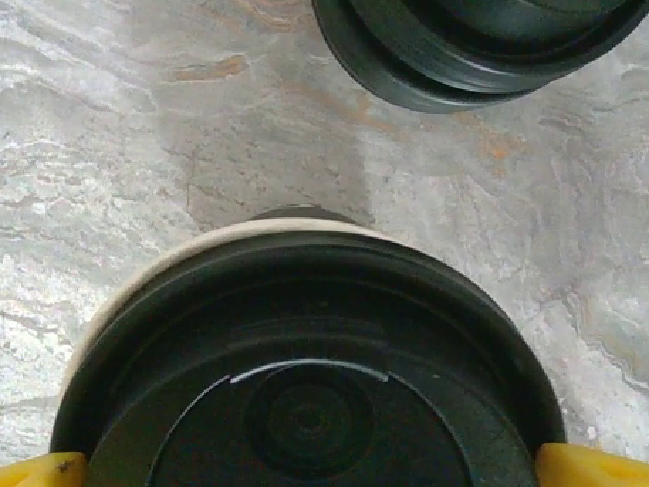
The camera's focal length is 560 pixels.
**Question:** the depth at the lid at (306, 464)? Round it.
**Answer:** 8 cm

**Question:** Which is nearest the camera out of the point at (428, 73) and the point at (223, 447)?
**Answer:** the point at (223, 447)

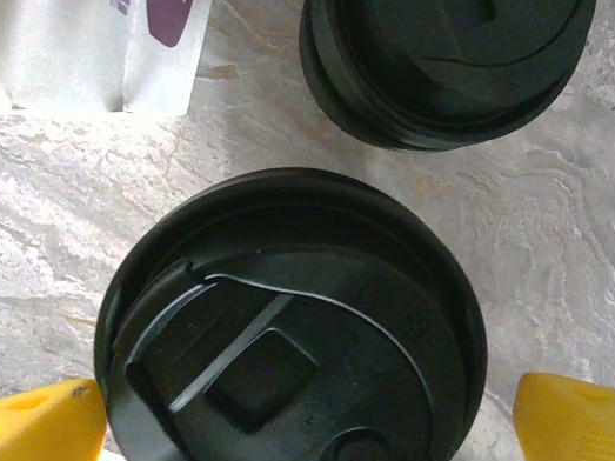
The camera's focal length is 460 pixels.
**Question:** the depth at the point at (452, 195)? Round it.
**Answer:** 21 cm

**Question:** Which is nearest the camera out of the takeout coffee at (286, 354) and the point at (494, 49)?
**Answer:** the takeout coffee at (286, 354)

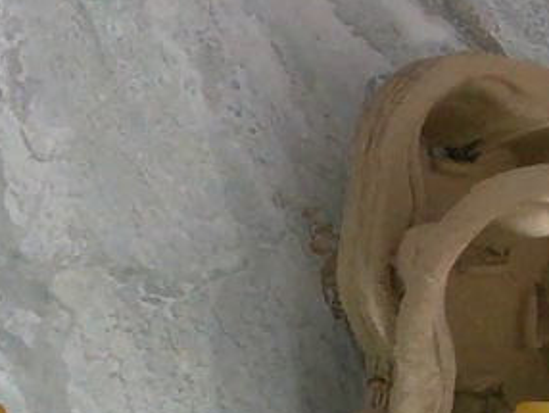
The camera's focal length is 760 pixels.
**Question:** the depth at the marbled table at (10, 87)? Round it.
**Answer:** 24 cm

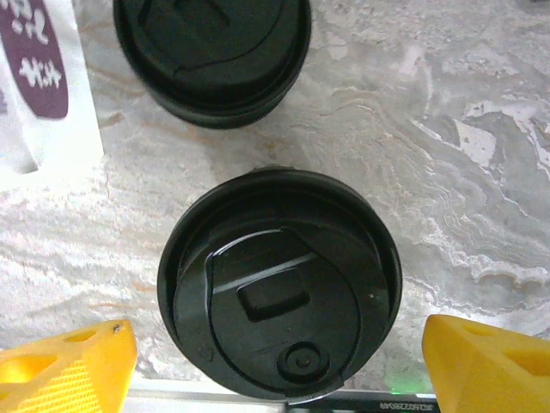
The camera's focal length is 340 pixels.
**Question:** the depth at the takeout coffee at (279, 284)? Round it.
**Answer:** 11 cm

